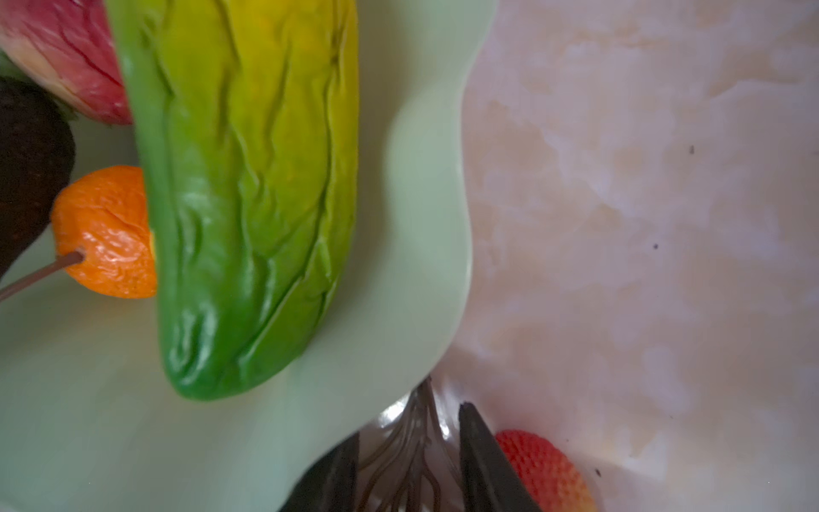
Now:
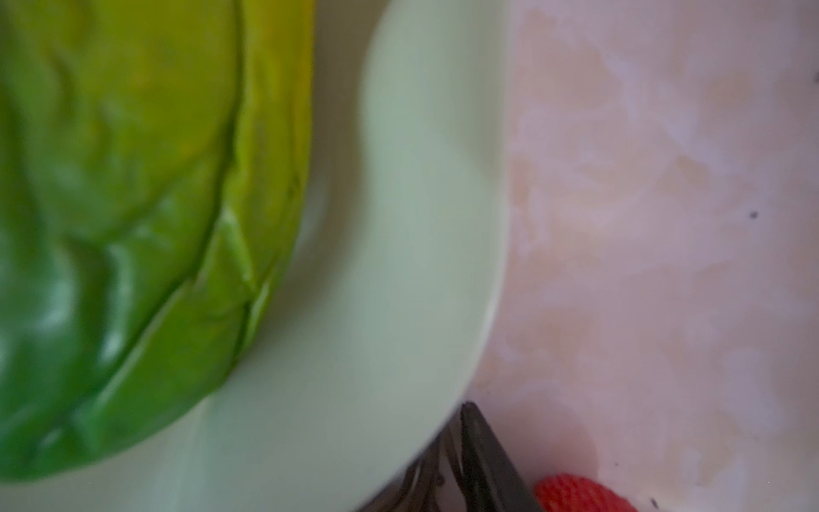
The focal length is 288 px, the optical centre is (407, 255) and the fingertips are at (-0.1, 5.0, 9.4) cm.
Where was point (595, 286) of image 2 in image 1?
[543, 299]
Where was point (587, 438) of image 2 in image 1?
[543, 419]
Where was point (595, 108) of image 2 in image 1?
[538, 169]
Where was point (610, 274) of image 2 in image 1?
[554, 291]
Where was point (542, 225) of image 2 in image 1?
[503, 254]
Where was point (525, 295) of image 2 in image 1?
[492, 306]
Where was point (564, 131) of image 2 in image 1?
[517, 185]
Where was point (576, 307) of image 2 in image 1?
[530, 315]
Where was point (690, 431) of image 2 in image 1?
[621, 412]
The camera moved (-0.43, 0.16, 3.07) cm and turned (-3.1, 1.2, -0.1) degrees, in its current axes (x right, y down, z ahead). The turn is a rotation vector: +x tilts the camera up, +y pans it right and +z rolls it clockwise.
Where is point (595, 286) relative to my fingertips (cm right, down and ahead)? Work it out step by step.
Same point in image 1: (543, 299)
Lens distortion: small
Without the rotation = (543, 299) rotated by (3.1, -1.2, 0.1) degrees = (535, 283)
Shift in x = 535 - 595 = -60 px
Pixels from centre = 535 - 407 = 128 px
Depth = (focal length · move right - pixels from centre · move ahead) / shift = (288 · (-0.43) - 128 · 3.07) / (-60) = (-123.84 - 392.96) / (-60) = -516.8 / (-60) = 8.6 cm
Right of the camera = (x - centre x) · depth / focal length = (595 - 407) · 8.6 / 288 = 5.6 cm
Down from the camera = (y - centre y) · depth / focal length = (286 - 255) · 8.6 / 288 = 0.9 cm
From the fingertips = (right, down, depth) - fingertips = (5.6, 0.9, 8.6) - (-0.1, 5.0, 9.4) = (5.7, -4.1, -0.8) cm
Between the fingers? no
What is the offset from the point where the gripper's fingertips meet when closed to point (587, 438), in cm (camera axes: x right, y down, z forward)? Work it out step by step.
Same point in image 1: (543, 419)
Lens distortion: small
Without the rotation = (543, 419) rotated by (3.1, -1.2, 0.1) degrees = (532, 398)
Shift in x = 532 - 587 = -55 px
Pixels from centre = 532 - 407 = 125 px
Depth = (focal length · move right - pixels from centre · move ahead) / shift = (288 · (-0.43) - 125 · 3.07) / (-55) = (-123.84 - 383.75) / (-55) = -507.59 / (-55) = 9.2 cm
Right of the camera ≈ 5.8 cm
Down from the camera ≈ 5.5 cm
From the fingertips = (right, down, depth) - fingertips = (5.8, 5.5, 9.2) - (-0.1, 5.0, 9.4) = (5.9, 0.5, -0.2) cm
Between the fingers? no
